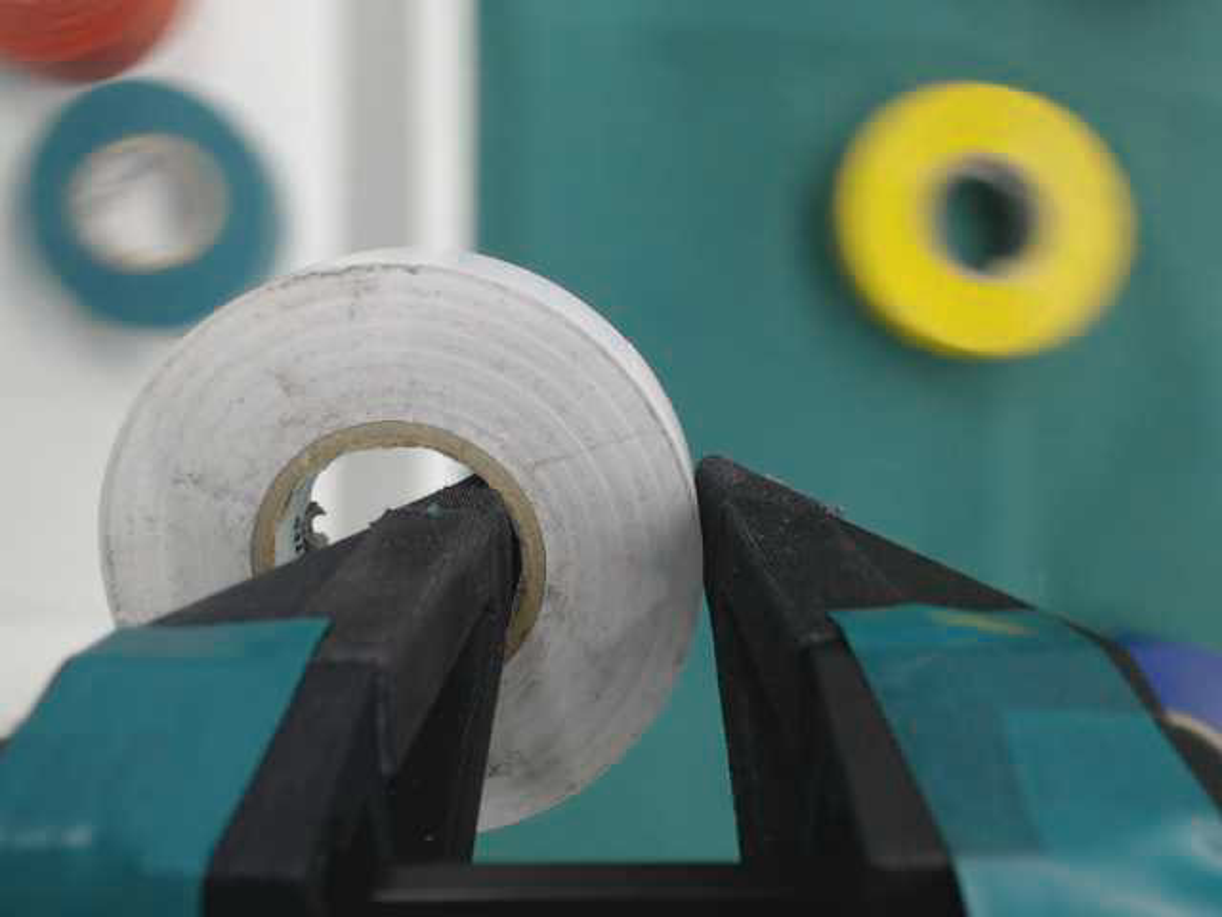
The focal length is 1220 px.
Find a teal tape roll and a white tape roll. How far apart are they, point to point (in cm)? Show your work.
Teal tape roll: pixel (180, 287), depth ≈ 33.1 cm
White tape roll: pixel (461, 354), depth ≈ 13.3 cm
Difference across the image ≈ 10.4 cm
Depth difference = 33.1 - 13.3 = 19.8 cm
Distance = √(difference across the image² + depth difference²) = √(10.4² + 19.8²) = 22.4 cm
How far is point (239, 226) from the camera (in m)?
0.332
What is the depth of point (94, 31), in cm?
33.4
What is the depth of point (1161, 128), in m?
0.354
